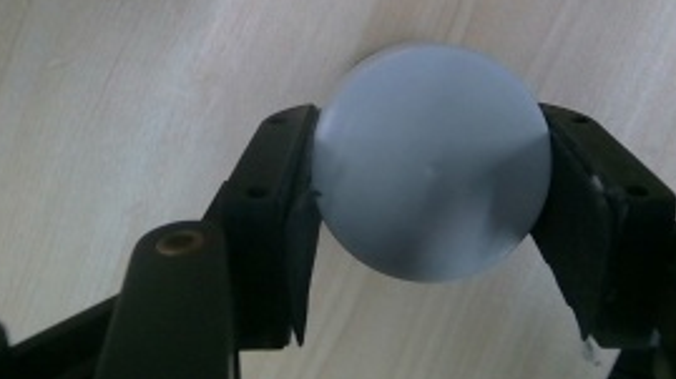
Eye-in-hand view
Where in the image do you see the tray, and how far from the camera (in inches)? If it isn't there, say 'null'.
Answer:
null
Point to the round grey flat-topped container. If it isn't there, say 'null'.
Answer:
(433,161)
